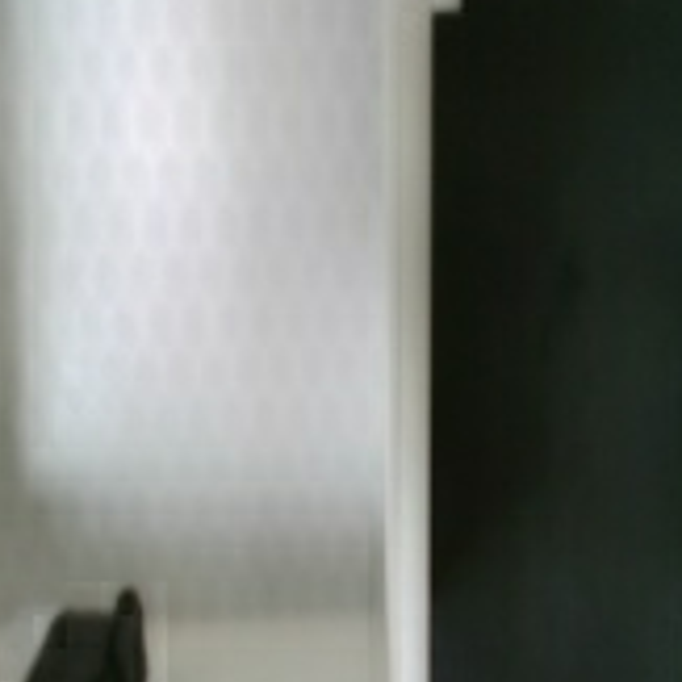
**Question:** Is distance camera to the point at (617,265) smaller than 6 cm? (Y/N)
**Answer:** N

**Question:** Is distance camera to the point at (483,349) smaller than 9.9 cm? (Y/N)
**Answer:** N

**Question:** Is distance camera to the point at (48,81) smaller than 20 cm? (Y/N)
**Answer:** Y

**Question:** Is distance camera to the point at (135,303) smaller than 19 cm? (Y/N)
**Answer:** Y

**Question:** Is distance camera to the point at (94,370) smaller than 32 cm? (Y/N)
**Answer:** Y

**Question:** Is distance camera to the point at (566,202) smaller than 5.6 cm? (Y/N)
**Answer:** N

